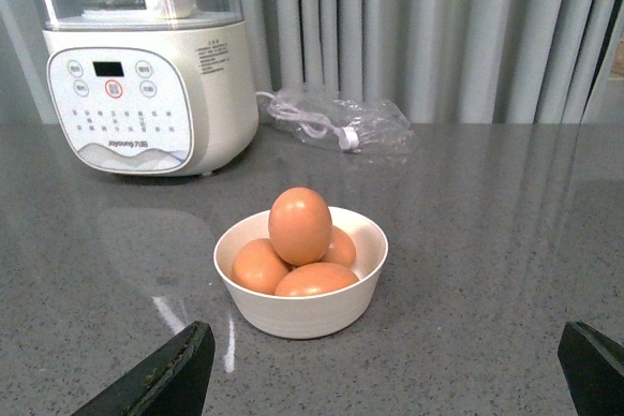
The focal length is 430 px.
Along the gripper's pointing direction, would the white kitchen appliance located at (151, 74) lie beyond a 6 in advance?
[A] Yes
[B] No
A
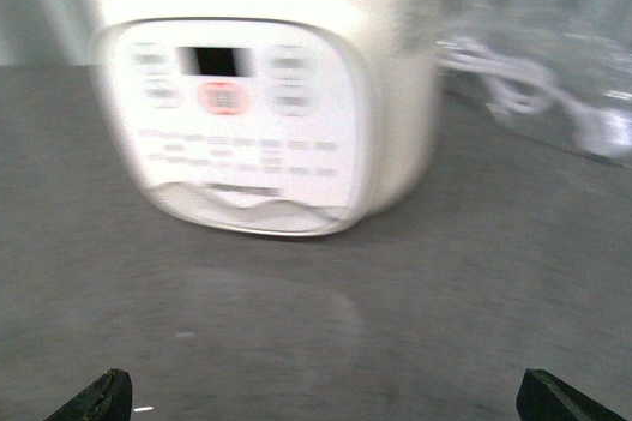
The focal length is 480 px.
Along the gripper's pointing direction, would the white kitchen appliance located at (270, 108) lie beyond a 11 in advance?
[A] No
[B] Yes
A
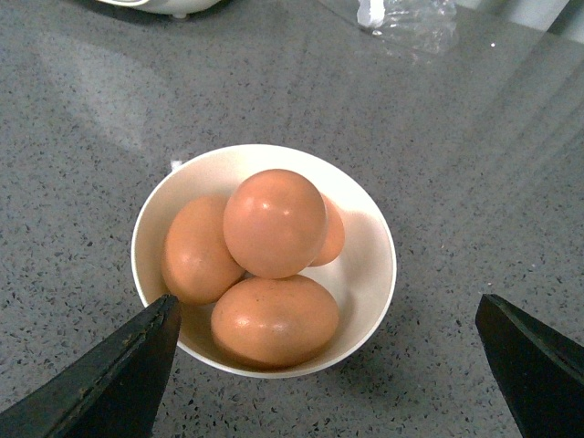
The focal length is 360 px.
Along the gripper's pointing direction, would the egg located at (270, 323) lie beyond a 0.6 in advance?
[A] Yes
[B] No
A
